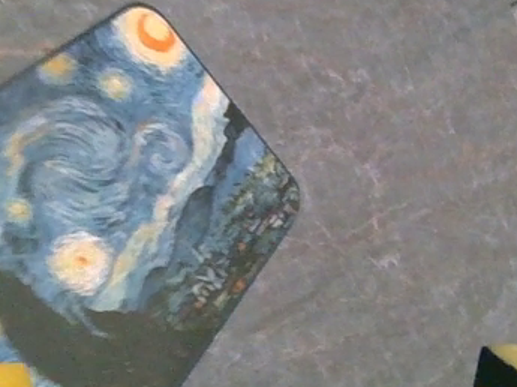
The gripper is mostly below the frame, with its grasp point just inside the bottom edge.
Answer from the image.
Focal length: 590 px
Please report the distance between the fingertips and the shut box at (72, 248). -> 5.3 in.
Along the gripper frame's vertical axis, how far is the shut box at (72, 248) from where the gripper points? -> 2.0 in down.
